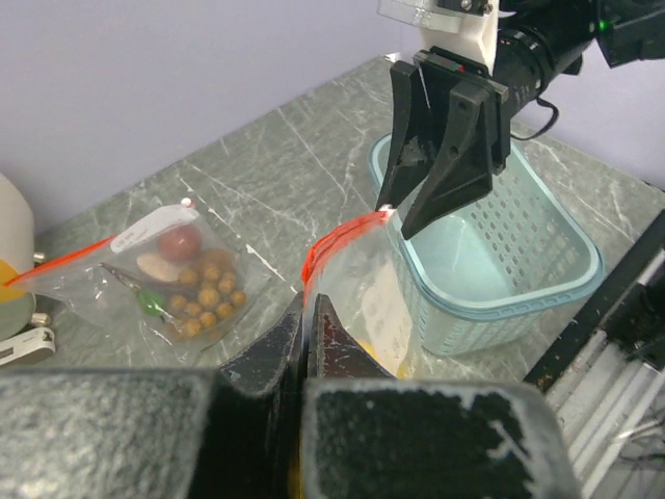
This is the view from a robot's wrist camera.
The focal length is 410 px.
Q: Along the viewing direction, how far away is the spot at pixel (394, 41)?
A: 102.4 centimetres
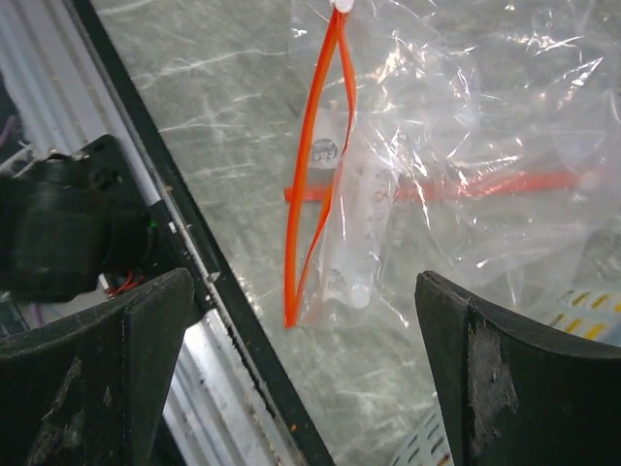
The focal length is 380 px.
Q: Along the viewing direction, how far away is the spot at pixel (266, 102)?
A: 35.4 centimetres
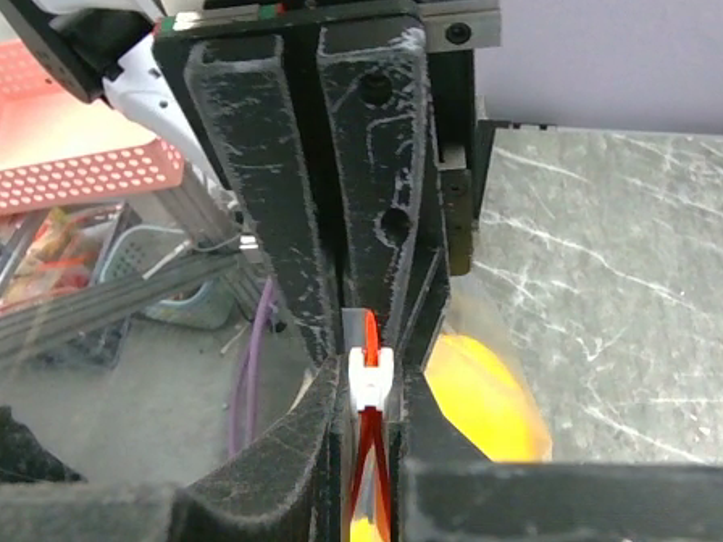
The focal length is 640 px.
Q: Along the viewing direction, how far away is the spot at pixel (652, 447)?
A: 48.1 centimetres
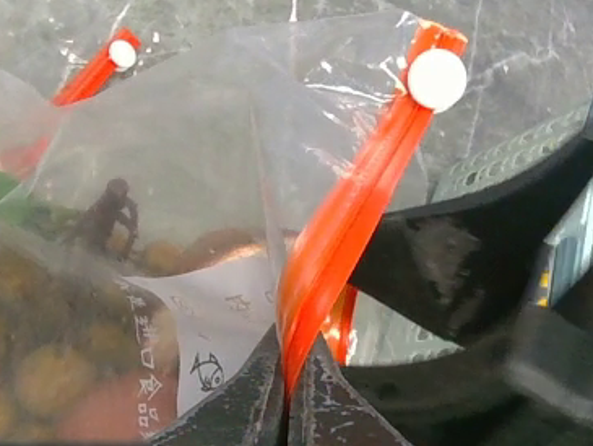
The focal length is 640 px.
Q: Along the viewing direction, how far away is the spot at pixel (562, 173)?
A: 19.5 centimetres
